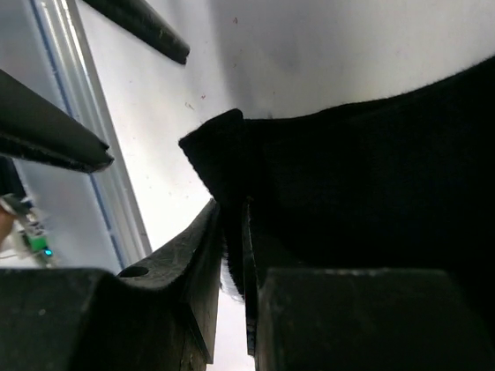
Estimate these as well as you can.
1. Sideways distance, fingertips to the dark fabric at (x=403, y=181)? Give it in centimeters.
The lateral move that lines the hand up with the dark fabric at (x=403, y=181) is 5.3 centimeters right.
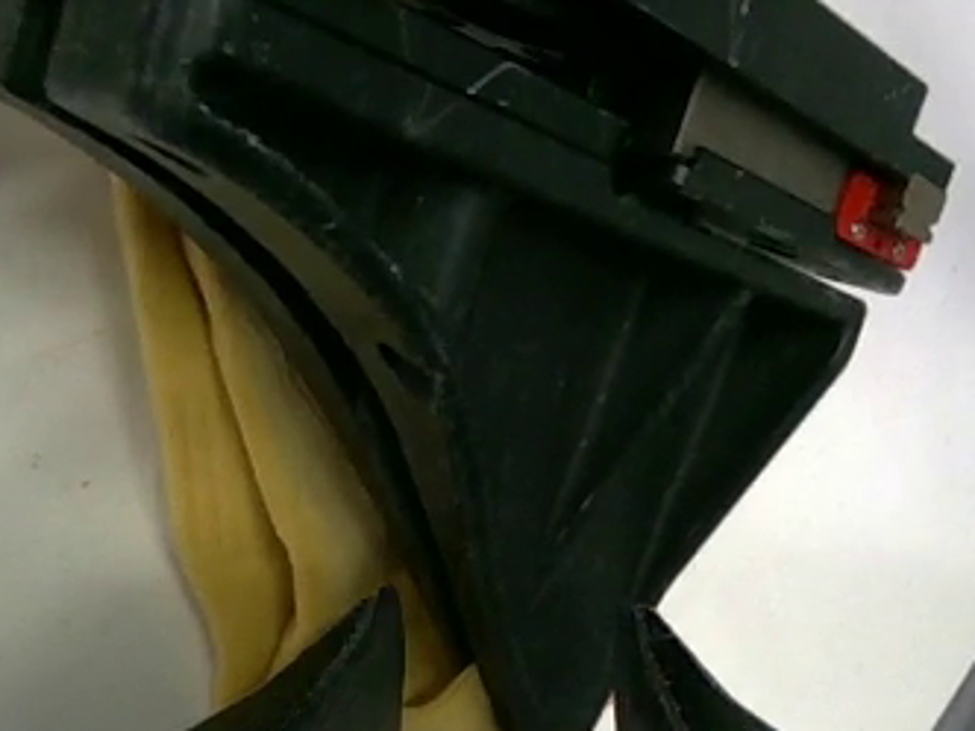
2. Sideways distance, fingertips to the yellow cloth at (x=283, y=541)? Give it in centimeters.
The lateral move that lines the hand up with the yellow cloth at (x=283, y=541) is 3.3 centimeters left.
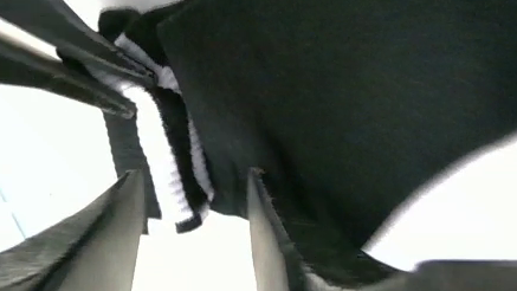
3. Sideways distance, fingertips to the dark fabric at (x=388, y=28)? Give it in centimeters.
The lateral move that lines the hand up with the dark fabric at (x=388, y=28) is 4.6 centimeters right.
